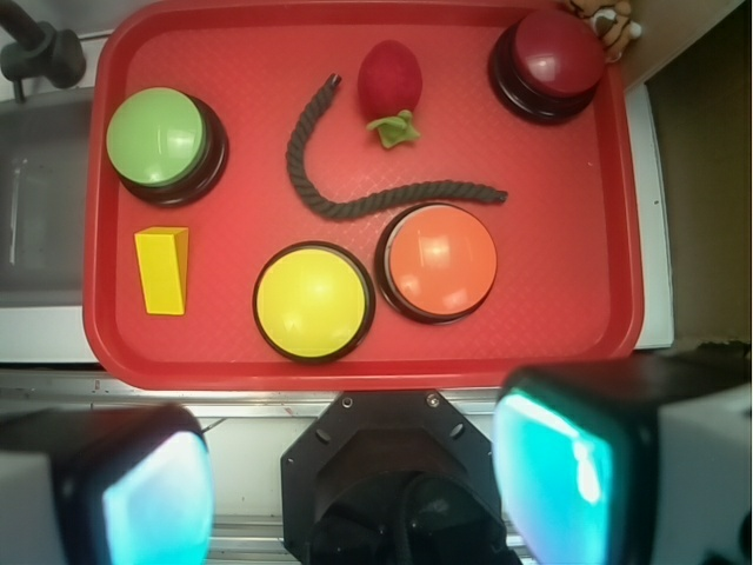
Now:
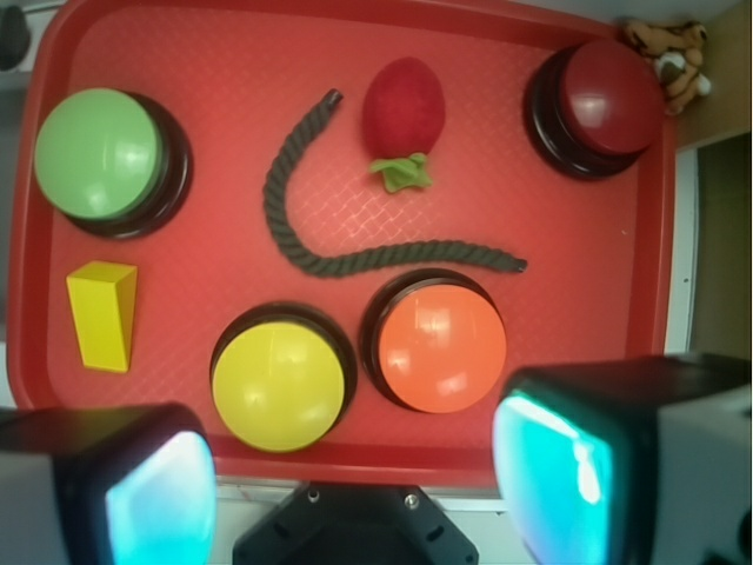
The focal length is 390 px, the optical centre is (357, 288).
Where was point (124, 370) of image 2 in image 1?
[181, 313]
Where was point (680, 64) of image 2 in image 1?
[611, 16]
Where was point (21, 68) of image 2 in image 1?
[81, 85]
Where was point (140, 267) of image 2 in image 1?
[191, 228]
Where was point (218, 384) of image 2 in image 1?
[261, 304]
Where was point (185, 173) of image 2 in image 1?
[223, 150]
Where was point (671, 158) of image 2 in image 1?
[620, 97]
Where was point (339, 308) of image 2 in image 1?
[355, 244]
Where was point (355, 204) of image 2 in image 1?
[360, 160]
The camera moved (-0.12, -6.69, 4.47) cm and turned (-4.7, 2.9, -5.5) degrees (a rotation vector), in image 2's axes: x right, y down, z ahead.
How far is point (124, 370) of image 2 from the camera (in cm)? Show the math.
In image 1: (181, 313)
Lens distortion: too large to triangulate
Depth ≈ 22.5 cm
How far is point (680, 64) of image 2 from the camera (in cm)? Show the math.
In image 1: (611, 16)
Lens distortion: too large to triangulate
Depth ≈ 20.8 cm
